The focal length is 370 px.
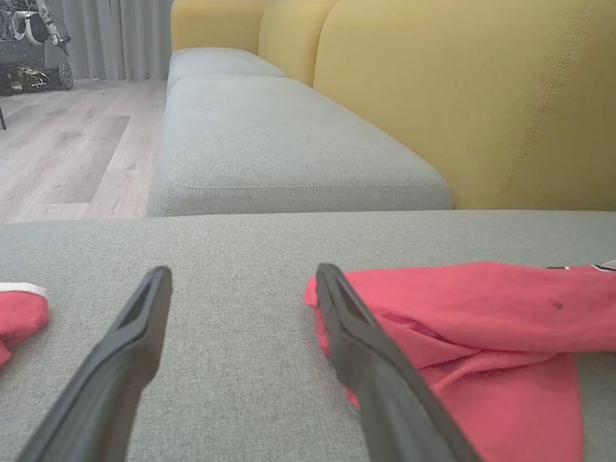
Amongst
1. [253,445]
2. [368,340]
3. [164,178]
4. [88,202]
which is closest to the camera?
[368,340]

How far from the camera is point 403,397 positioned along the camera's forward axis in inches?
2.67

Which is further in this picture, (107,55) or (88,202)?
(107,55)

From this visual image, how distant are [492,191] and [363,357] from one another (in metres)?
0.739

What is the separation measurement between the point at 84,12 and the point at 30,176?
2499mm

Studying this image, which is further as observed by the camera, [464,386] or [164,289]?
[464,386]

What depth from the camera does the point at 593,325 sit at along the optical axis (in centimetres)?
24.7

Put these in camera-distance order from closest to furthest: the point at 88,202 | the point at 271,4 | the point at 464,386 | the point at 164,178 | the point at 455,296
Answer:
the point at 464,386
the point at 455,296
the point at 164,178
the point at 88,202
the point at 271,4

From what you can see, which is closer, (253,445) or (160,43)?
(253,445)

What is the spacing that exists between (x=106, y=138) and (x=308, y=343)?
1878mm

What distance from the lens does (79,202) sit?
1.153 metres

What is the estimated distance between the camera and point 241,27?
2560 millimetres

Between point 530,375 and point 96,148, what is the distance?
181.7cm

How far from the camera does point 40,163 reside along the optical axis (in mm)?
1394

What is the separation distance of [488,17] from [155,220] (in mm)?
717

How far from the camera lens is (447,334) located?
0.790 feet

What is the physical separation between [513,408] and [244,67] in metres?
1.840

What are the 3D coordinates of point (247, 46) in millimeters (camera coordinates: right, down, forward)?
(-435, -1322, 2622)

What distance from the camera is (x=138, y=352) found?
7.1cm

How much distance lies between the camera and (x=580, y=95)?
0.638 metres

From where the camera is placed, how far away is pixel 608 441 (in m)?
0.238

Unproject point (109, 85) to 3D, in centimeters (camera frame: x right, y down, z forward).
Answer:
(-169.2, -126.6, 292.3)

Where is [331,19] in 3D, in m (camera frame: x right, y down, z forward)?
(0.083, -0.793, 1.420)
